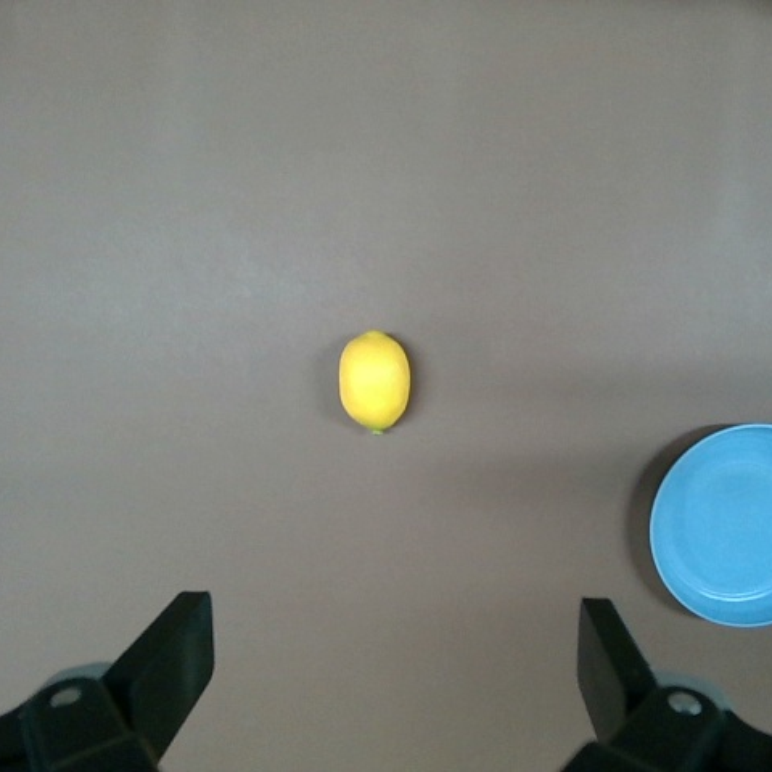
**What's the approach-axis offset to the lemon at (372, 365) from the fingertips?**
About 37.4 centimeters

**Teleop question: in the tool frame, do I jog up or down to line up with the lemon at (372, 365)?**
Up

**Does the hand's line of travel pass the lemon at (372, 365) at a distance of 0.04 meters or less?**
Nope

